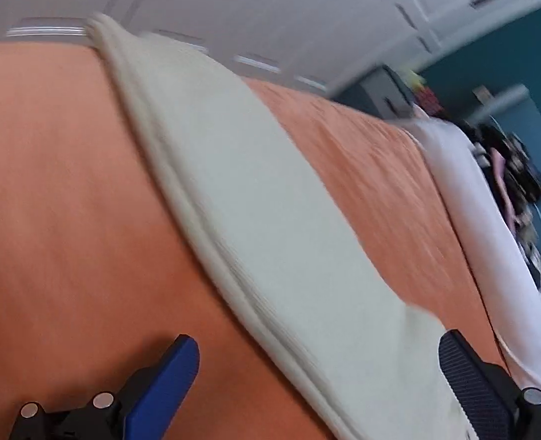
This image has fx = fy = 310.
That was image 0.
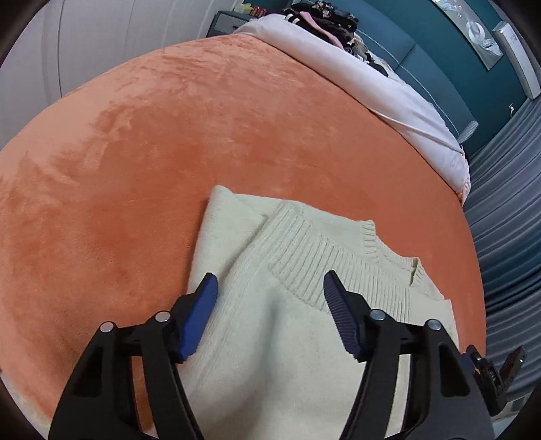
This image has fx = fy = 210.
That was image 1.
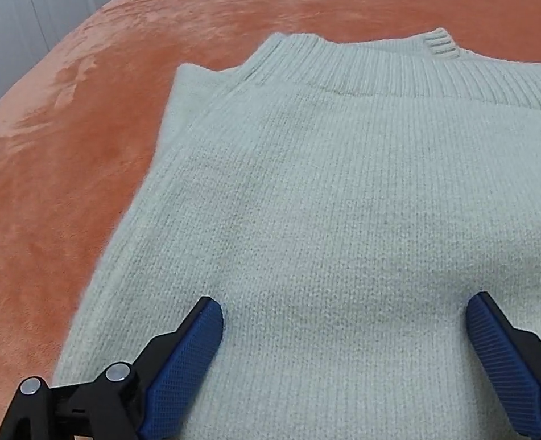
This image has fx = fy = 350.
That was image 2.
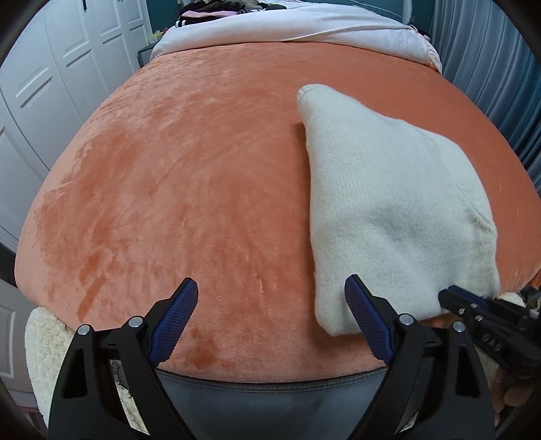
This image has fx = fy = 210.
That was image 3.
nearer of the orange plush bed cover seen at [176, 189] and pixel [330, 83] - The orange plush bed cover seen at [176, 189].
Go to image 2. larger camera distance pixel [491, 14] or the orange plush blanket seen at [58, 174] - Pixel [491, 14].
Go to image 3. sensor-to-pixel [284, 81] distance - 40 cm.
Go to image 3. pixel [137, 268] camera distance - 18 cm.
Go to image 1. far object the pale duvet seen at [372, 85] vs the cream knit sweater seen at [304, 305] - The pale duvet.
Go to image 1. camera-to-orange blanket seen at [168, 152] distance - 19 cm.
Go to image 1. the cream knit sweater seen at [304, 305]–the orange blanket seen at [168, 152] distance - 20 cm.
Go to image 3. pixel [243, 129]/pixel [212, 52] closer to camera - Pixel [243, 129].
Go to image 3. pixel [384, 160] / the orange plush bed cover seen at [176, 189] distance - 23 cm.
